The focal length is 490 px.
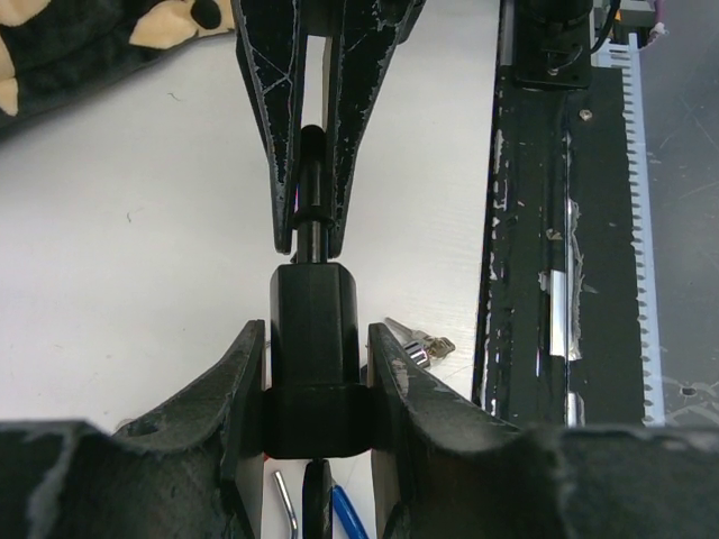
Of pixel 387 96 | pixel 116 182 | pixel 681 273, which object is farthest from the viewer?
pixel 387 96

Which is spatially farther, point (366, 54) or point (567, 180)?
point (567, 180)

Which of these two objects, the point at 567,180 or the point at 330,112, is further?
the point at 567,180

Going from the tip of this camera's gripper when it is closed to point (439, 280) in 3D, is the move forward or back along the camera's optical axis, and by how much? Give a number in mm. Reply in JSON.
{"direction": "forward", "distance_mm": 247}

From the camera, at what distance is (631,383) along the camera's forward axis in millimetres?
363

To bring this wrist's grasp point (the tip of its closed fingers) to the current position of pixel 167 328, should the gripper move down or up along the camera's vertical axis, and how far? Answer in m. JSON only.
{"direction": "down", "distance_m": 0.028}

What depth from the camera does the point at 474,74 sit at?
477 millimetres

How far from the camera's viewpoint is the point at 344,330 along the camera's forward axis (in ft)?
0.390

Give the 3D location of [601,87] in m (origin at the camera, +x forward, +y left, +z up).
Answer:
(0.466, -0.225, 0.171)

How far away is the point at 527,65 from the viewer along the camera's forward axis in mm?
470

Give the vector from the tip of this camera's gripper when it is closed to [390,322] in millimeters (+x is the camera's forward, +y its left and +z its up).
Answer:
(231, -35, -22)

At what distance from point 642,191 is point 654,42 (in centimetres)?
17.6

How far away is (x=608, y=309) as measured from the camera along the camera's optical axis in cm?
38.4

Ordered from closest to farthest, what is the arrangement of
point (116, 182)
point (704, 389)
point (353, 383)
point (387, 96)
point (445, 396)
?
point (445, 396), point (353, 383), point (704, 389), point (116, 182), point (387, 96)

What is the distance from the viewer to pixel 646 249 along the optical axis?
0.405 metres

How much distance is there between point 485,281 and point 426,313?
5.7 centimetres

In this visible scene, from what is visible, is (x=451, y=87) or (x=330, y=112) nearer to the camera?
(x=330, y=112)

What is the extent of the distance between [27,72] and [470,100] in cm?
39.9

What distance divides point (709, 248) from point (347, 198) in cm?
38.4

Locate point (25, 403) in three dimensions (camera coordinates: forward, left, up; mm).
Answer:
(355, 259, -104)

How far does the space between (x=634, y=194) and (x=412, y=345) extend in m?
0.234

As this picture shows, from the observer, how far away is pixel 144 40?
0.446 m

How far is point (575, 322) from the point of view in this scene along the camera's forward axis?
381 millimetres

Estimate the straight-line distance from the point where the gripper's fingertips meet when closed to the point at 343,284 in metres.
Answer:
0.032

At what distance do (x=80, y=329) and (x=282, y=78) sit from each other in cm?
34.1

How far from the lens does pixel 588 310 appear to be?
1.261 feet

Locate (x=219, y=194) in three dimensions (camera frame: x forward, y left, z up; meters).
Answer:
(0.426, 0.125, 0.067)
